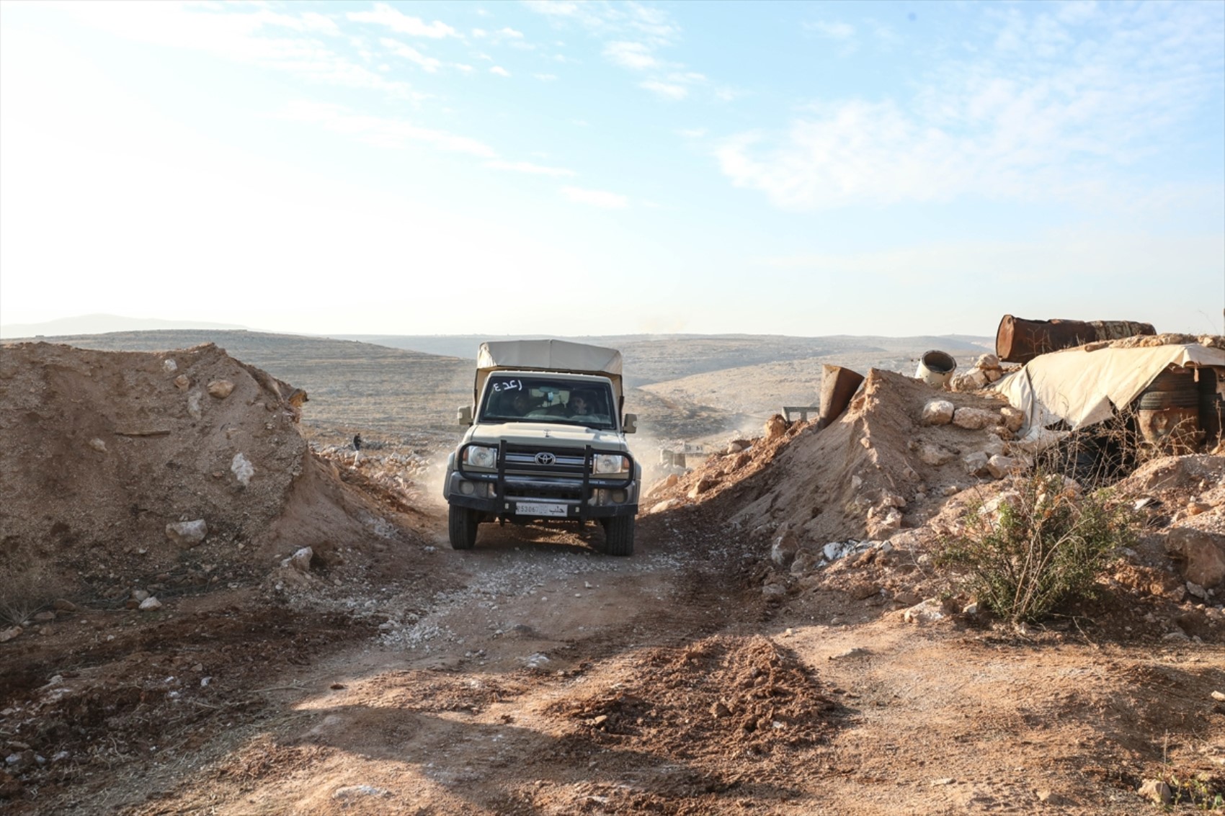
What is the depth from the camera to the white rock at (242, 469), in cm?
893.0
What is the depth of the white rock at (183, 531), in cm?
815.6
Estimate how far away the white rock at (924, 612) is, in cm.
669.5
